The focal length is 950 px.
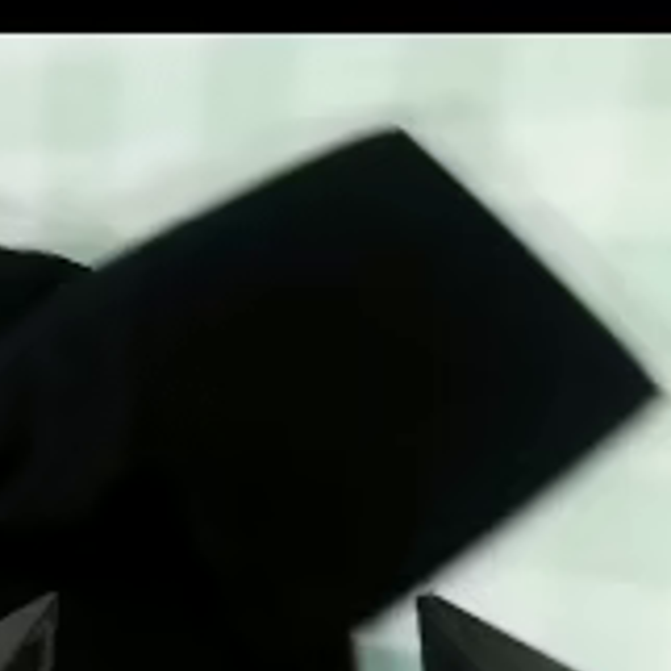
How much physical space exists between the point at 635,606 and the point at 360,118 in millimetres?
198

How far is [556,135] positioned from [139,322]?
169 mm

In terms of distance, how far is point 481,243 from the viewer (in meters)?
0.35

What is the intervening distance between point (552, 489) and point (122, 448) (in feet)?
0.55

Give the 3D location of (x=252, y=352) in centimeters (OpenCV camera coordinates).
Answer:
(-3.2, 0.6, 36.8)

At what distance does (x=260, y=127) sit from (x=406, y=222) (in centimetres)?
7.2

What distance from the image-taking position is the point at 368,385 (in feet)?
1.16

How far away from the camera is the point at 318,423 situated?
0.36m

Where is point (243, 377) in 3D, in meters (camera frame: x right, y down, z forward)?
(-0.035, 0.016, 0.368)

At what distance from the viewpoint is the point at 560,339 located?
1.104 feet

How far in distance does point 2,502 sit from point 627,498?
25.0cm

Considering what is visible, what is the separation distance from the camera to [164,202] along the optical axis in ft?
1.30

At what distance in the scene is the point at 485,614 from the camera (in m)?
0.35

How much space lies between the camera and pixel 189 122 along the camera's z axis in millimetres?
391

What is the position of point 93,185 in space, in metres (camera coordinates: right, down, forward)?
(-0.104, -0.065, 0.410)

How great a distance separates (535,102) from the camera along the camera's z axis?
0.34 metres

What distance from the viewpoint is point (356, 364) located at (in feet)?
1.17

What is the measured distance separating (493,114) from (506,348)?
80 mm
